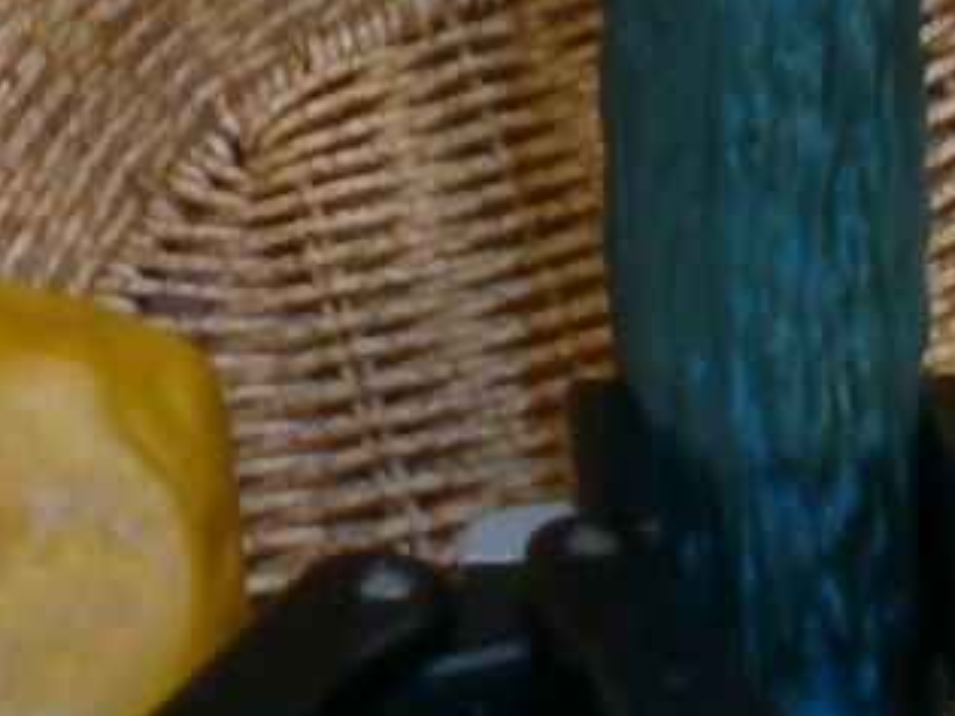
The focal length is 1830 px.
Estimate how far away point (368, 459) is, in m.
0.246
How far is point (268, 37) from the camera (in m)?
0.270
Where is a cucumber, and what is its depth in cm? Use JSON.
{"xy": [762, 50], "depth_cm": 16.1}
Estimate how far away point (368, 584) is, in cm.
13.3
